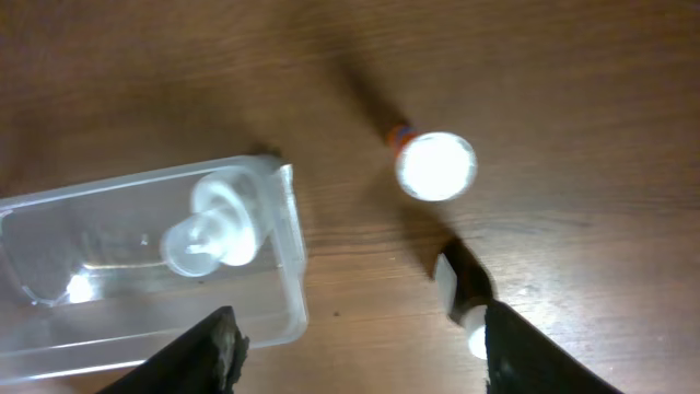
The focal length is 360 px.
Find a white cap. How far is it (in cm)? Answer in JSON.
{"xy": [435, 162], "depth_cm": 17.3}
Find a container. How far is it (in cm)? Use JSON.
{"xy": [98, 305], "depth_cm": 35.7}
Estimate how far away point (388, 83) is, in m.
0.294
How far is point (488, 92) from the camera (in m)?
0.294
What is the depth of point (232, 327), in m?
0.092
